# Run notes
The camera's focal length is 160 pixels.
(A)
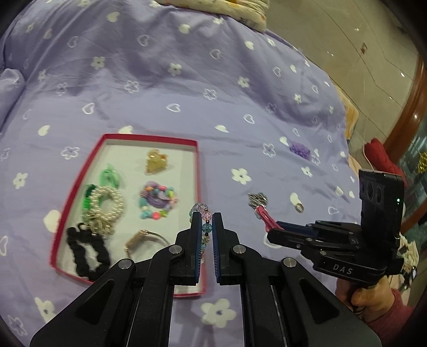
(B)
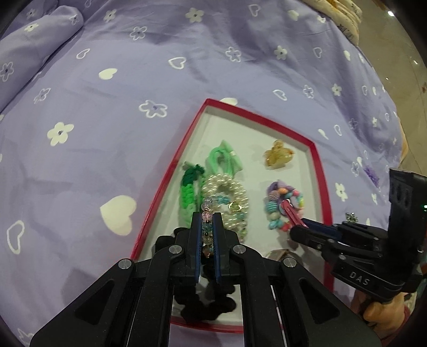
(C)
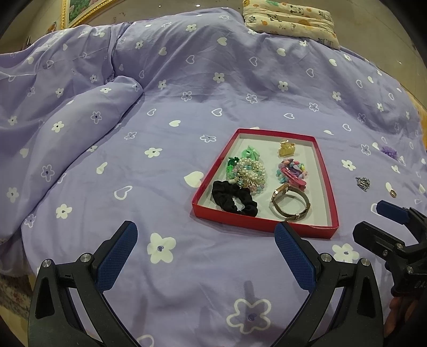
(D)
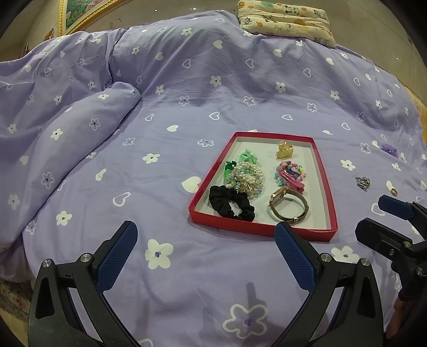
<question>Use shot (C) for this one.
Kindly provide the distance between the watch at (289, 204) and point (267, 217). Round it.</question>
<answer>2 in</answer>
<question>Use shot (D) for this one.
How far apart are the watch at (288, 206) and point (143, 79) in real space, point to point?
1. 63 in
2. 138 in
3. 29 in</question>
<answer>3.</answer>
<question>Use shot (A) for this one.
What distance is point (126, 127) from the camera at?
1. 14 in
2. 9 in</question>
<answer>1.</answer>
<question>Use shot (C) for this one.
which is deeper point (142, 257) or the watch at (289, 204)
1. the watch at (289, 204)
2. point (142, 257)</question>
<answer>1.</answer>
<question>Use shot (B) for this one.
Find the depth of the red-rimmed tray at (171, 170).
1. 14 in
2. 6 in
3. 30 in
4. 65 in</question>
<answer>2.</answer>
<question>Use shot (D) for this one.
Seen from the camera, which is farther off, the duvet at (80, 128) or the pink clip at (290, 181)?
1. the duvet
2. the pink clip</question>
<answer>1.</answer>
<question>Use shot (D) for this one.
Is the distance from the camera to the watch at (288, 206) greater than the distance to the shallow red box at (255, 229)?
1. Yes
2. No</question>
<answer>1.</answer>
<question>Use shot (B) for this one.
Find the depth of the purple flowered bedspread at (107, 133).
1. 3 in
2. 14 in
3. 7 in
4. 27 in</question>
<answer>3.</answer>
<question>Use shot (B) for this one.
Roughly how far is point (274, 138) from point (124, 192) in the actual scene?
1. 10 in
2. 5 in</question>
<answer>1.</answer>
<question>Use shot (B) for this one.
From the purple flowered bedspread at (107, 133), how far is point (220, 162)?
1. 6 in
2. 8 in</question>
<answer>1.</answer>
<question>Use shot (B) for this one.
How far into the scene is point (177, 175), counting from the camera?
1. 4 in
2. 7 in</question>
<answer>2.</answer>
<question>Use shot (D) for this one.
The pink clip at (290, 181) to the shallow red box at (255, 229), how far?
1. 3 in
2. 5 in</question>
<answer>2.</answer>
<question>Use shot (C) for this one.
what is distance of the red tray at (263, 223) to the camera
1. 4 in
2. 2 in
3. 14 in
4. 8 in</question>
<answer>4.</answer>
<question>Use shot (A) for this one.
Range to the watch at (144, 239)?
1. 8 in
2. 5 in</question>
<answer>1.</answer>
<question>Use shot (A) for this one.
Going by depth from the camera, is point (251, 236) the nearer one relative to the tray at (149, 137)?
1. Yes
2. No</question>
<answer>1.</answer>
